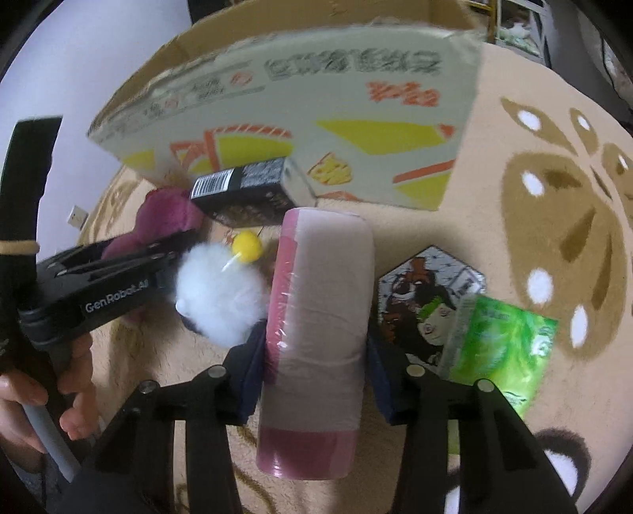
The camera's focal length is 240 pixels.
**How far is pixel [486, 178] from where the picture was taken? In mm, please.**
That's 104 mm.

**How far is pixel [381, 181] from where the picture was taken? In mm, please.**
It's roughly 101 mm from the lens.

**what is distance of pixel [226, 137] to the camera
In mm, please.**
The camera is 94 mm from pixel [226, 137].

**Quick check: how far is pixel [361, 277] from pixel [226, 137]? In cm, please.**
They're about 8.6 cm apart.

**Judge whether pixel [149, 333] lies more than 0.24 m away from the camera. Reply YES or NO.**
NO

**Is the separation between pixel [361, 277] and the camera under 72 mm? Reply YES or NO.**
NO

